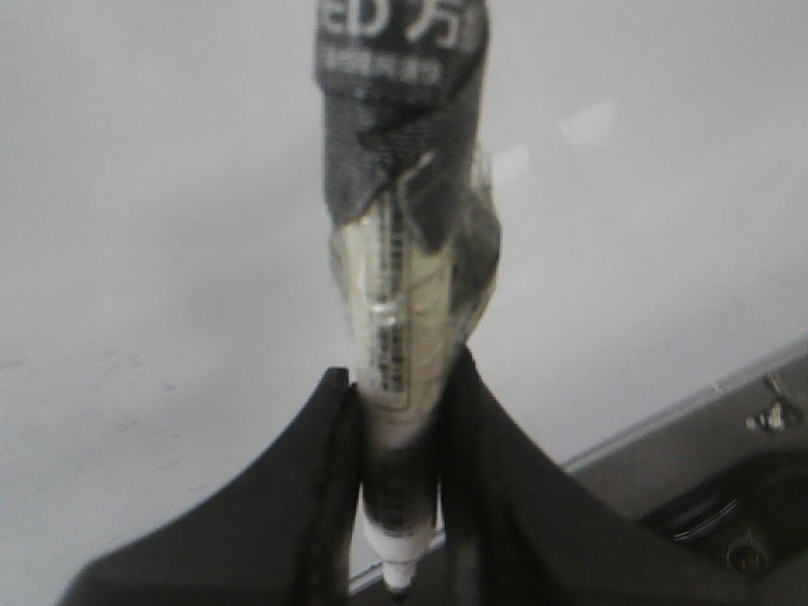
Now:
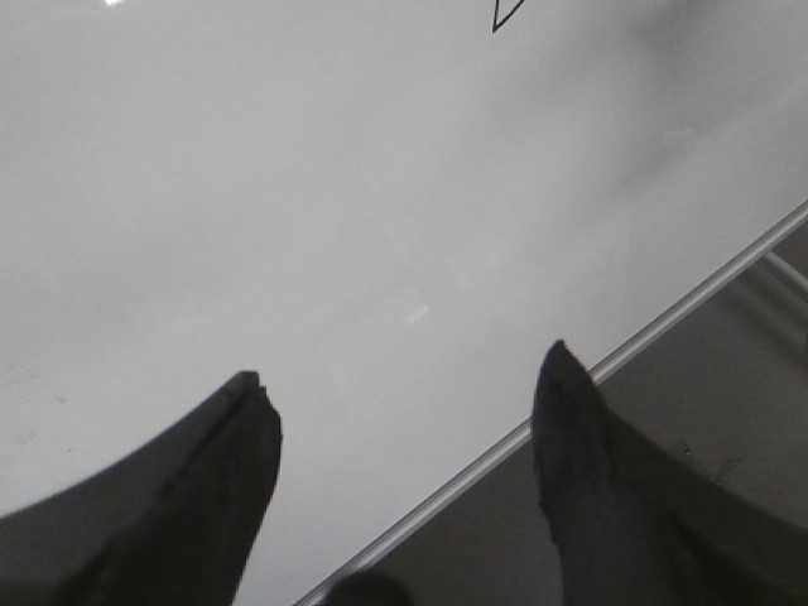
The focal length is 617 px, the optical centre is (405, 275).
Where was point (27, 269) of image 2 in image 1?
[150, 231]
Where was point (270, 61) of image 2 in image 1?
out of view
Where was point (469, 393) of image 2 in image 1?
[649, 385]
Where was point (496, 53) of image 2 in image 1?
out of view
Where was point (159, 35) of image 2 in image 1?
out of view
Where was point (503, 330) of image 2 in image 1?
[718, 322]
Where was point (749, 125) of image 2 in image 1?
out of view
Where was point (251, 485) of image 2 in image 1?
on the gripper
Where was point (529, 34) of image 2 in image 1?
out of view
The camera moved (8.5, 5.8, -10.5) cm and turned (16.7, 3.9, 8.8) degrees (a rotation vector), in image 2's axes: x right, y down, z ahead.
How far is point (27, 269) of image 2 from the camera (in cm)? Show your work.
Same point in image 1: (150, 231)
Lens distortion: small
With the camera's turn undone = (150, 231) rotated by (-16.7, -3.9, -8.8) degrees = (100, 460)
Disparity in y = 460 − 269 = 191 px
Pixels from centre = 460 − 275 = 185 px
Depth = (focal length × move down − pixels from centre × move ahead) / disparity = (617 × 5.8 − 185 × (-10.5)) / 191 = (3578.6 − (-1942.5)) / 191 = 5521.1 / 191 = 28.9 cm
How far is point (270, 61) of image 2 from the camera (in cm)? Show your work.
Same point in image 1: out of view, so can't triangulate
Depth ≈ 30.7 cm
